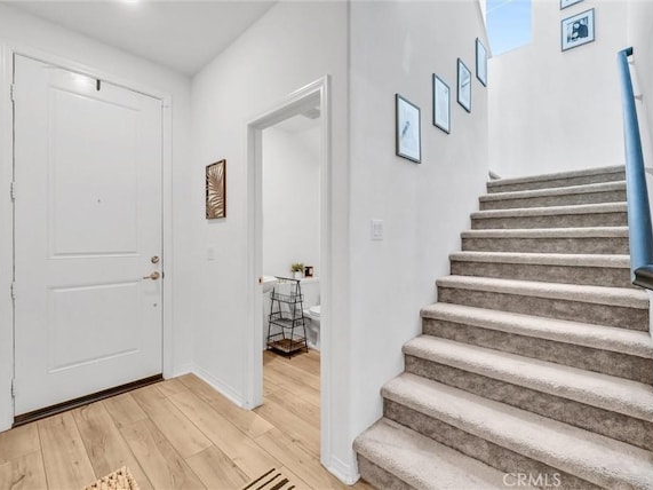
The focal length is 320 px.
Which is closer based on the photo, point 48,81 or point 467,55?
point 48,81

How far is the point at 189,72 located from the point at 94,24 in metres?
0.74

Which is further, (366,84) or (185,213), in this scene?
(185,213)

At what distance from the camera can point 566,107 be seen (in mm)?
3806

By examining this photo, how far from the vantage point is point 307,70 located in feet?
5.96

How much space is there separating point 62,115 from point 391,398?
2.85m

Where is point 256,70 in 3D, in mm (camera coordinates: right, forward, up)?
(-483, 2190, 1201)

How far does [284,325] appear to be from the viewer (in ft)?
11.7

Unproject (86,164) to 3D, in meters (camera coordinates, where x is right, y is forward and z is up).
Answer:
(-1.75, 2.29, 0.59)

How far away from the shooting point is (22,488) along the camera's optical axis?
1.50 meters

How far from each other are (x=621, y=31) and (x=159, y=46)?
460 cm

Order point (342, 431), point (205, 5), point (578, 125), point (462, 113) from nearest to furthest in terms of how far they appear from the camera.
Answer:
point (342, 431) → point (205, 5) → point (462, 113) → point (578, 125)

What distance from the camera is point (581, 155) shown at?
3712mm

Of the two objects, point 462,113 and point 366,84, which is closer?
point 366,84

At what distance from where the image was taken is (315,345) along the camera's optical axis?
3.51 meters

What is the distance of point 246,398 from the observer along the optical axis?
2.25 meters

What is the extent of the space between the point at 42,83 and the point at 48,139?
0.37m

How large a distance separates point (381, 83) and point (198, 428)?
92.7 inches

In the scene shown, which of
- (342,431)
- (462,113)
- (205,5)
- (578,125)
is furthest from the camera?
(578,125)

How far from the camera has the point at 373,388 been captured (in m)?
1.75

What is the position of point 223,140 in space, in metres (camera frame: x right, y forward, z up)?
(-0.81, 2.49, 0.82)

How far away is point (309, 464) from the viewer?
67.3 inches

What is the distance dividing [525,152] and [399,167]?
3.08 meters
